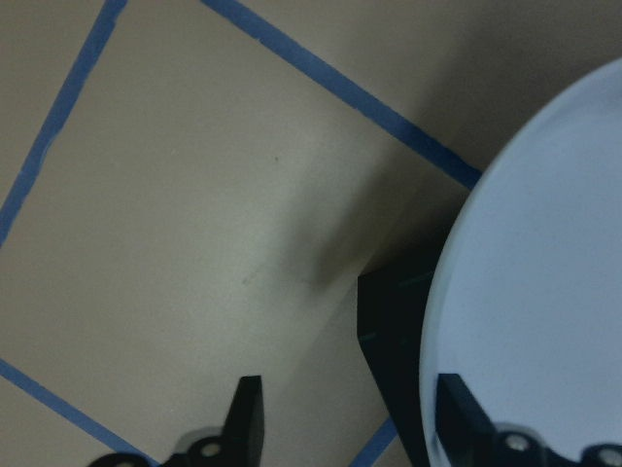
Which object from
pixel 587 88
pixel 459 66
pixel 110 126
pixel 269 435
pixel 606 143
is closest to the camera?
pixel 587 88

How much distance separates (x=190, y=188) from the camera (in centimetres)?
22.7

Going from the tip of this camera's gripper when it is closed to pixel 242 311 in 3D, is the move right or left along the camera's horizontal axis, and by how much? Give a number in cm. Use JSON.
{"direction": "left", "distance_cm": 5.0}

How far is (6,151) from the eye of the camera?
0.758 ft

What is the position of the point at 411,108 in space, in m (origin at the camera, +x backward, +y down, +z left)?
(-0.209, -0.059, -0.045)

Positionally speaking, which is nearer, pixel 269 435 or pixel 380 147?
pixel 380 147

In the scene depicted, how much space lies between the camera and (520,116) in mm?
205

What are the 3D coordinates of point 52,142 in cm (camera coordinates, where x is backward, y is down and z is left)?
(-22.9, -4.7, 13.2)

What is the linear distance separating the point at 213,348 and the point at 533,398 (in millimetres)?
159

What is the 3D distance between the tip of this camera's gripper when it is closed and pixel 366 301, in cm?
4.7

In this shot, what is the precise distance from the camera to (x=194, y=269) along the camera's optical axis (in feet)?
0.77

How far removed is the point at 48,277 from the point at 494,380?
0.23m

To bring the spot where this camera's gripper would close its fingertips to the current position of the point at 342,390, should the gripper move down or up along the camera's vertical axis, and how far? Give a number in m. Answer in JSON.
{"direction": "down", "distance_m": 0.026}

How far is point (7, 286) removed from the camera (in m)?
0.25

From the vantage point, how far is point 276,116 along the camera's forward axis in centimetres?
21.7

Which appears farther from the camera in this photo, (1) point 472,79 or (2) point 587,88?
(1) point 472,79

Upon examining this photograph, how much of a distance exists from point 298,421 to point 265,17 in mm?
207

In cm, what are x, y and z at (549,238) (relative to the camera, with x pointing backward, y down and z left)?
(-19.6, 0.2, -10.3)

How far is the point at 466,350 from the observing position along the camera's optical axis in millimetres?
195

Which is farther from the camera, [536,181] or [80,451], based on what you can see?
[80,451]

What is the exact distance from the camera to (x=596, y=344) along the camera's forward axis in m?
0.21

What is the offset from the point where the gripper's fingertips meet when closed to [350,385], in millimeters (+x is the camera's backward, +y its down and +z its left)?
(-80, 23, -7)

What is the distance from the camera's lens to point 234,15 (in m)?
0.21

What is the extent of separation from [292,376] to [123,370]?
0.309ft

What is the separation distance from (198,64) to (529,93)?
0.503 ft

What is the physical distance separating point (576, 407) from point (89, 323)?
0.25m

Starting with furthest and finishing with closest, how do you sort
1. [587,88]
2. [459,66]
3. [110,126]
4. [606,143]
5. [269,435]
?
[269,435]
[110,126]
[459,66]
[606,143]
[587,88]
